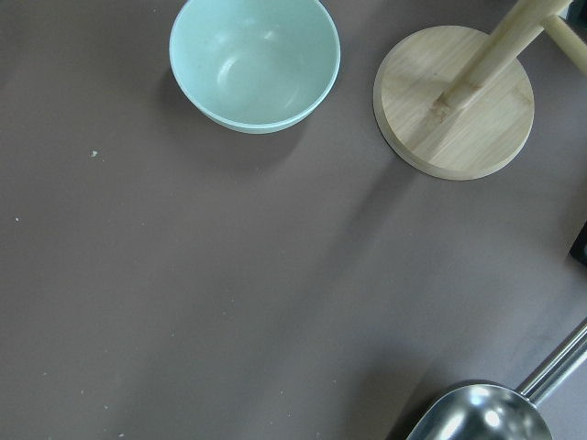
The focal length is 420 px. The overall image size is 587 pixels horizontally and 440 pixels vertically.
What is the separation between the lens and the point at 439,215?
376mm

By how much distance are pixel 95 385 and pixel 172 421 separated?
0.218 feet

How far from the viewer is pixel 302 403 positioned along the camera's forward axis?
33.8cm

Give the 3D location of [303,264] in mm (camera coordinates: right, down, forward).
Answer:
(7, 39, 360)

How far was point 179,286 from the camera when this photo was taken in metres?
0.349

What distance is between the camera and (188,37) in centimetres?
34.5

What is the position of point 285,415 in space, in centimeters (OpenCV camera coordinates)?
(-0.7, 15.6, 33.6)

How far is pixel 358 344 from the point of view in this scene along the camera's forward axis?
1.148ft

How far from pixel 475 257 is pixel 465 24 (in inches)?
9.04

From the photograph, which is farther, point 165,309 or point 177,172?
point 177,172

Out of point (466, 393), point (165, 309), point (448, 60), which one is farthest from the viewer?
point (448, 60)

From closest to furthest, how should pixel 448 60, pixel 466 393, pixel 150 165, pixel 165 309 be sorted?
pixel 466 393 → pixel 165 309 → pixel 150 165 → pixel 448 60

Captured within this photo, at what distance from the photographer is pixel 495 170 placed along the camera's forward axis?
1.256 ft

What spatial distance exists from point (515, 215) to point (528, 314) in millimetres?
87

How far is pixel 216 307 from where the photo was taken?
34.8 cm

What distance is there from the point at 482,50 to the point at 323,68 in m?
0.121

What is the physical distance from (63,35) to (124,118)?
100 mm

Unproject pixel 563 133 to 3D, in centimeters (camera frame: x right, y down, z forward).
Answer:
(25.4, -8.1, 39.9)

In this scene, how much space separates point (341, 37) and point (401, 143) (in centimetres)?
12.1

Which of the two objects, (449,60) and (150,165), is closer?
(150,165)

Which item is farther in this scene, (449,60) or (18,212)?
(449,60)

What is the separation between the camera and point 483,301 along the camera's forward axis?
1.192 feet

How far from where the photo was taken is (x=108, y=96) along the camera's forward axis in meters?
0.377
